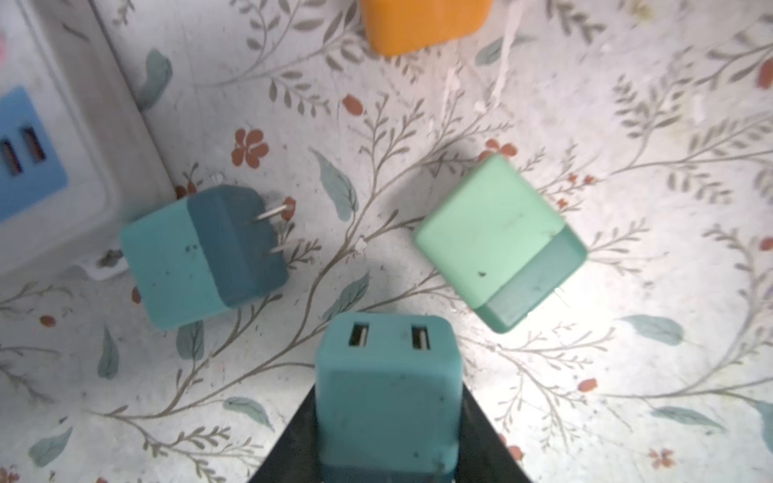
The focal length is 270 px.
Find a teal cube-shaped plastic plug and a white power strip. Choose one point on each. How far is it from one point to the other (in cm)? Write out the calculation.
Teal cube-shaped plastic plug: at (387, 359), depth: about 7.1 cm
White power strip: at (84, 178), depth: about 9.2 cm
Gap across the image: about 11.4 cm
Depth gap = 9.2 - 7.1 = 2.1 cm
Total distance = sqrt(gap across the image^2 + depth gap^2) = sqrt(11.4^2 + 2.1^2) = 11.6 cm
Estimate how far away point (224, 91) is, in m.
0.116
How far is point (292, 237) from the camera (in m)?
0.120
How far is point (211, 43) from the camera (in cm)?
11.4
